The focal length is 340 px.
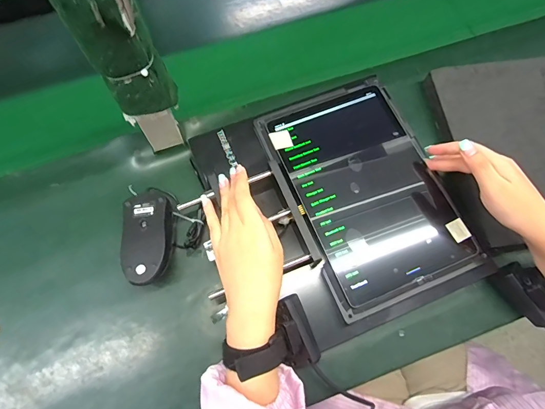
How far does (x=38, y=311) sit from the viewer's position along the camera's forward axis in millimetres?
406

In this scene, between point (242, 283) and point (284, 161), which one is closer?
point (242, 283)

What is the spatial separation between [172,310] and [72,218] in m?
0.18

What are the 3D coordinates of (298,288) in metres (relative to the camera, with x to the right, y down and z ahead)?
(0.031, 0.100, 0.407)

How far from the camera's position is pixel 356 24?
1.897 ft

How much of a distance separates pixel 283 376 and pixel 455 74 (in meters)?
0.47

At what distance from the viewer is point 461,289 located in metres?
0.42

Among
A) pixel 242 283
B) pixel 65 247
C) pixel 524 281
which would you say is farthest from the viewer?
pixel 65 247

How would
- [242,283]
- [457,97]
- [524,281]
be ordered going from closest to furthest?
[242,283] < [524,281] < [457,97]

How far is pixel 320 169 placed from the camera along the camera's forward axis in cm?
43.0

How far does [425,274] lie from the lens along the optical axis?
390 mm

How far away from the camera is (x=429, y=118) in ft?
1.63

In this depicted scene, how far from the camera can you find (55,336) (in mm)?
397

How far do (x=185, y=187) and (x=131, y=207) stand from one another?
76mm

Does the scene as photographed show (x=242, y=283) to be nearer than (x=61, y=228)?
Yes

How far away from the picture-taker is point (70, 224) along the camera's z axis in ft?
1.46

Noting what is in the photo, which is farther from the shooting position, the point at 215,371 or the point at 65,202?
the point at 65,202

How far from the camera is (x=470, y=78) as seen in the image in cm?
49.6

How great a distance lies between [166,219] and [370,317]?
0.27m

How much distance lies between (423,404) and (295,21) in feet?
2.03

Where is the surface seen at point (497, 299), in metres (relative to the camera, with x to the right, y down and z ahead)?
(0.273, 0.116, 0.417)

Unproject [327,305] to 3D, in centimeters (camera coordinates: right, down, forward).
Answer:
(6.5, 11.9, 40.0)

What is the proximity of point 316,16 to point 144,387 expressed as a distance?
1.949ft
